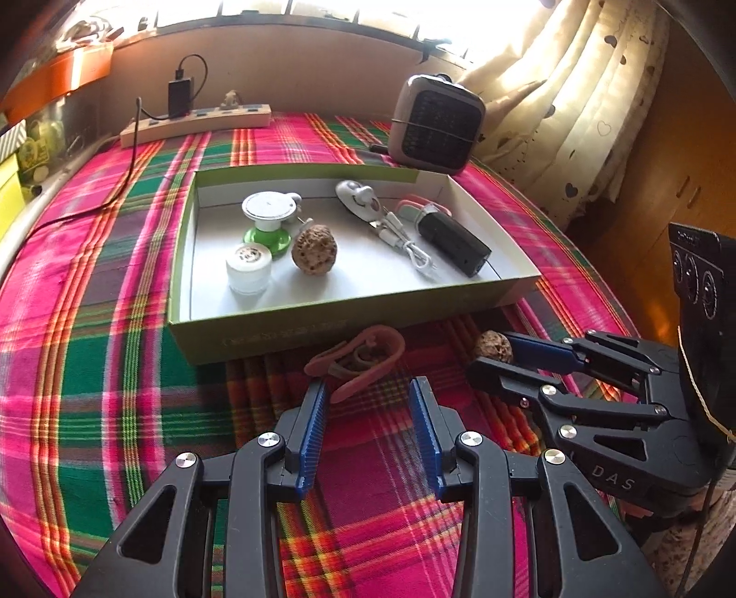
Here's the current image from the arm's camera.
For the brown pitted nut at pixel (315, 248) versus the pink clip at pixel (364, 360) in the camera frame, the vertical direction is up.
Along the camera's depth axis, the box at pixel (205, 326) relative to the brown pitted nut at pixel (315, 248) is closer.
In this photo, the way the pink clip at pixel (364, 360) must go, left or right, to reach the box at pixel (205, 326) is left.
